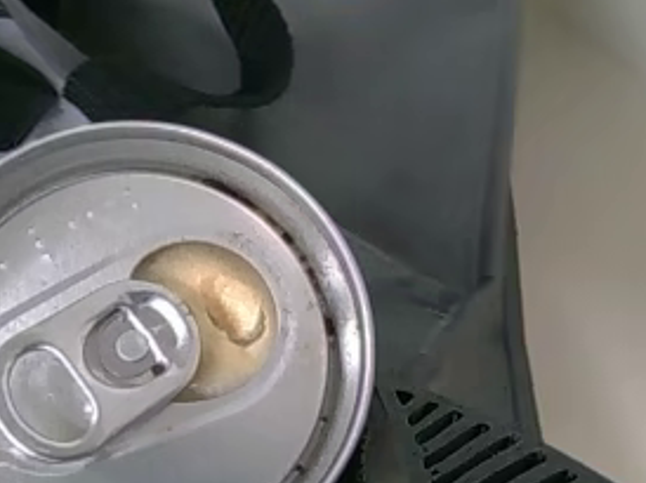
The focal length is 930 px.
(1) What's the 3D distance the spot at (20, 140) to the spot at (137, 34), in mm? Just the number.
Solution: 56
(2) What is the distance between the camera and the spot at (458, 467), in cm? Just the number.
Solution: 9.9
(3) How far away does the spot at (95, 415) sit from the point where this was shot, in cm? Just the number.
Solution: 9.9
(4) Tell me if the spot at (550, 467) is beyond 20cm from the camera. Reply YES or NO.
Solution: NO.
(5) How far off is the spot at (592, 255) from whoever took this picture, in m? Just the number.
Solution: 0.457
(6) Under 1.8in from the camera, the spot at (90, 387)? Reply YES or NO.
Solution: NO.
